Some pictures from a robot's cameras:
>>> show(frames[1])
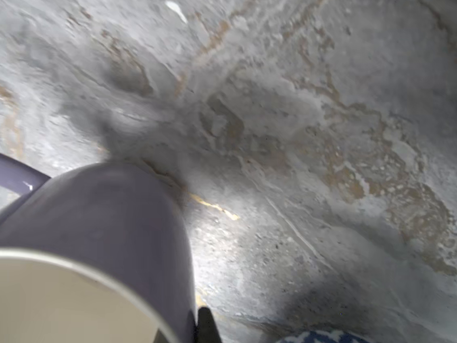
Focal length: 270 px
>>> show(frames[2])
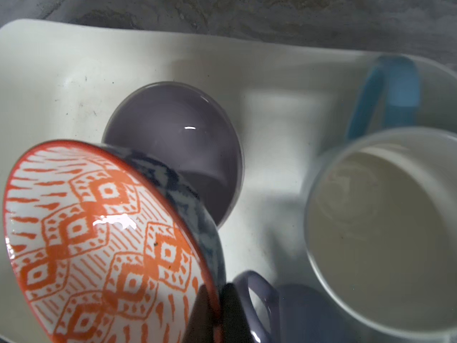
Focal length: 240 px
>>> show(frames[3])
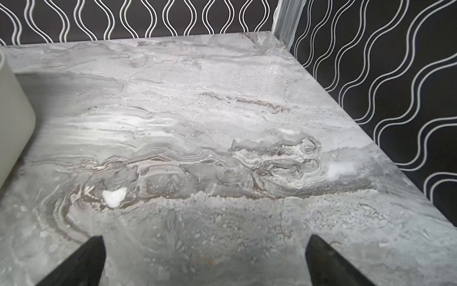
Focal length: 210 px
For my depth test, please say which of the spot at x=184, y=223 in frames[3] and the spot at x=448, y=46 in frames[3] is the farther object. spot at x=448, y=46 in frames[3]
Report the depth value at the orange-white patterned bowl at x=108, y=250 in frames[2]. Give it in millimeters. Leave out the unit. 138
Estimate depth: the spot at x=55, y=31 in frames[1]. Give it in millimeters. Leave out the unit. 140
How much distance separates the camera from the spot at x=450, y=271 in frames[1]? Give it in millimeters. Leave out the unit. 176
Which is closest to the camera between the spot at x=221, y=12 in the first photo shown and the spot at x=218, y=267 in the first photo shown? spot at x=221, y=12 in the first photo shown
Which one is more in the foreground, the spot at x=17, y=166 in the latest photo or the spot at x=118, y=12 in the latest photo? spot at x=17, y=166 in the latest photo
